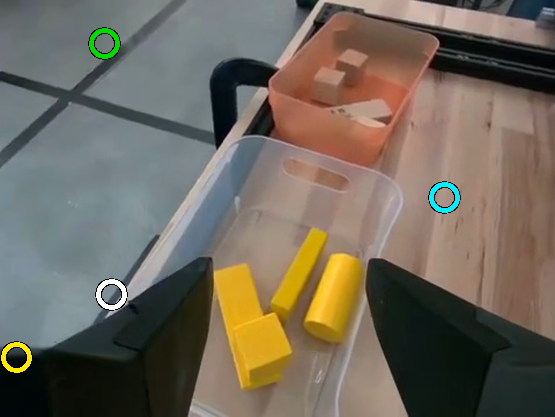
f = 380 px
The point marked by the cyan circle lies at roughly 37.5 cm from the camera.
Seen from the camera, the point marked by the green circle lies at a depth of 213.1 cm.
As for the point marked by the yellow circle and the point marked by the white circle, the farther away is the point marked by the white circle.
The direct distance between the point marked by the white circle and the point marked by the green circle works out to 162.3 cm.
